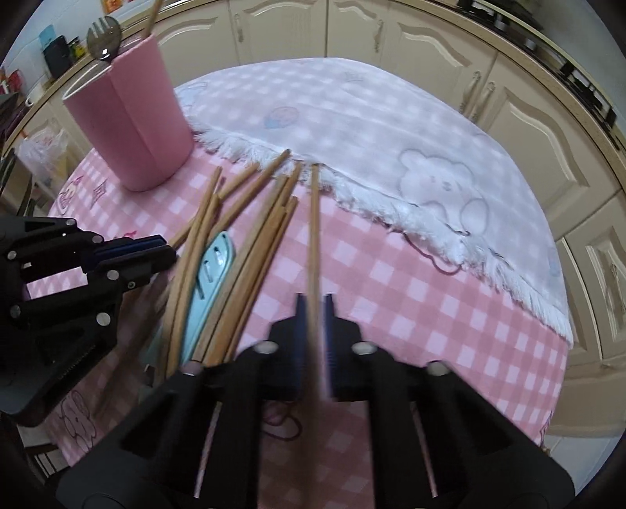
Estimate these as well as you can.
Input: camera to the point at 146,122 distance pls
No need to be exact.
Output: The camera is 12cm from the point at 146,122.
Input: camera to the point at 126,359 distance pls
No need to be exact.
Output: The camera is 11cm from the point at 126,359.
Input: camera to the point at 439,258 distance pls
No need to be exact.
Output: The camera is 14cm from the point at 439,258.
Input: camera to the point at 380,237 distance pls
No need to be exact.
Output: The camera is 14cm from the point at 380,237.
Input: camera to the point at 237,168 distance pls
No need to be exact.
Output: The camera is 17cm from the point at 237,168.
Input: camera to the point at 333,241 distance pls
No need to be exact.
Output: The camera is 14cm from the point at 333,241.
